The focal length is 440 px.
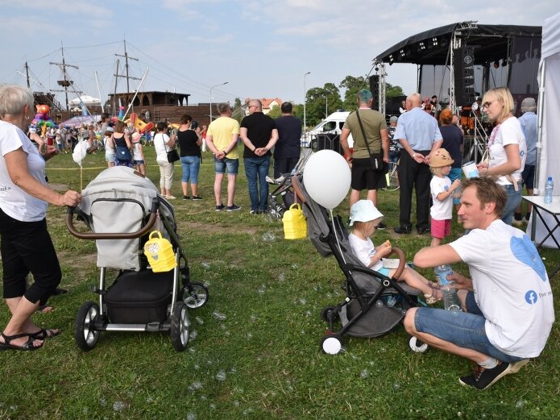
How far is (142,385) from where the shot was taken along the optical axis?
8.92ft

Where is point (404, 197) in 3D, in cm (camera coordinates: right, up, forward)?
(170, 17, 603)

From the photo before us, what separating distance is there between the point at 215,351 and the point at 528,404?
193cm

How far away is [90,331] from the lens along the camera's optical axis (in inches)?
122

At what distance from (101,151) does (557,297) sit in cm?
2434

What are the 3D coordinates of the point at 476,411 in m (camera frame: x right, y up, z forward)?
(1.05, -1.08, 2.34)

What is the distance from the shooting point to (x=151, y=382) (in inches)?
109

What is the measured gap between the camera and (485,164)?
441 centimetres

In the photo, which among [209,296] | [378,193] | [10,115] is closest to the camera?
[10,115]

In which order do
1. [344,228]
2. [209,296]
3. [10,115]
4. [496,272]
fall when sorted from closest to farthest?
1. [496,272]
2. [10,115]
3. [344,228]
4. [209,296]

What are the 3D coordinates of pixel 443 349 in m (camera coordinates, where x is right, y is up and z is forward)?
(0.96, -0.82, 2.58)

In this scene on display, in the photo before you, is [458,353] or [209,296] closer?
[458,353]

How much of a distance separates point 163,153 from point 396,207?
14.5 ft

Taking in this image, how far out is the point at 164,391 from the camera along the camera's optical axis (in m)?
2.65

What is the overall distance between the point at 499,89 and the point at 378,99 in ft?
44.0

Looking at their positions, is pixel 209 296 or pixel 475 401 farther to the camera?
pixel 209 296

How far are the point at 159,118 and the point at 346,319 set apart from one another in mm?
49533

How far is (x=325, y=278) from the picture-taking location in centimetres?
437

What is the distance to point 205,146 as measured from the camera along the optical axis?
2547 cm

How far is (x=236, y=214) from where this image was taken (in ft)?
24.4

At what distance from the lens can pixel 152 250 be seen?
9.30 feet

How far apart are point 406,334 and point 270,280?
1620 mm

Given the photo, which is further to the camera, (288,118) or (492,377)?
(288,118)
